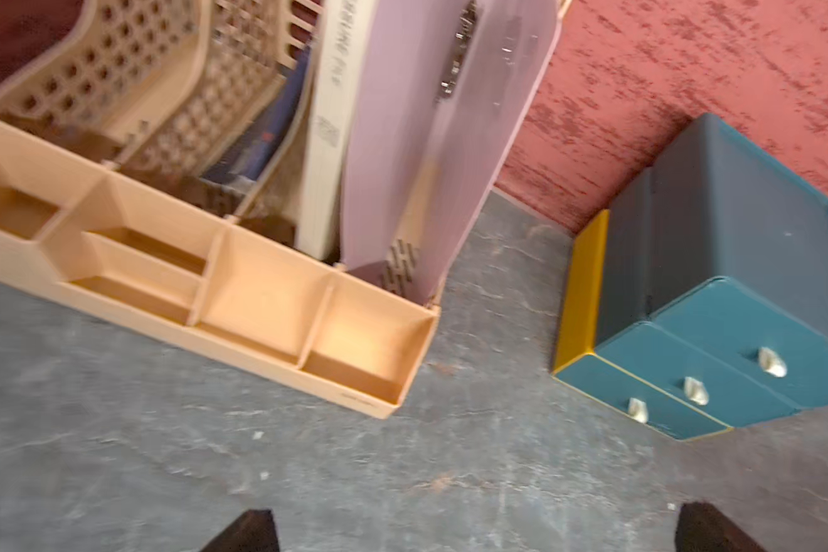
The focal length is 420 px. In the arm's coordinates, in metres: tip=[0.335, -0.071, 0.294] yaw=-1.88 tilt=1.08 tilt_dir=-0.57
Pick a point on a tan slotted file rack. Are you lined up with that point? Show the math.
Tan slotted file rack: pixel (173, 241)
Where the gripper would land if lowered straight down: (313, 551)
Error right in the image ≈ -0.147 m
Error up in the image ≈ 0.190 m
Image right, in the arm's axes = (cos(yaw), sin(yaw)) = (cos(-1.88), sin(-1.88)) = (-0.304, -0.953)
Image up, in the arm's axes = (-sin(yaw), cos(yaw)) = (0.953, -0.304)
Move = error right × image right + error up × image up = -0.147 × (-0.304, -0.953) + 0.190 × (0.953, -0.304) = (0.226, 0.082) m
Target = tip + move = (0.335, -0.071) + (0.226, 0.082) = (0.561, 0.011) m
Length of the move = √(0.226² + 0.082²) = 0.240 m
Lined up (within 0.02 m)? 0.240 ≥ 0.02, so no
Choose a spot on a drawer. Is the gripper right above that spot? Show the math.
Drawer: pixel (728, 317)
Where the gripper would land if lowered straight down: (313, 551)
Error right in the image ≈ 0.249 m
Error up in the image ≈ 0.143 m
Image right, in the arm's axes = (cos(yaw), sin(yaw)) = (cos(-1.88), sin(-1.88)) = (-0.304, -0.953)
Image up, in the arm's axes = (-sin(yaw), cos(yaw)) = (0.953, -0.304)
Move = error right × image right + error up × image up = 0.249 × (-0.304, -0.953) + 0.143 × (0.953, -0.304) = (0.061, -0.281) m
Target = tip + move = (0.335, -0.071) + (0.061, -0.281) = (0.396, -0.352) m
Length of the move = √(0.061² + (-0.281)²) = 0.288 m
Lined up (within 0.02 m)? 0.288 ≥ 0.02, so no
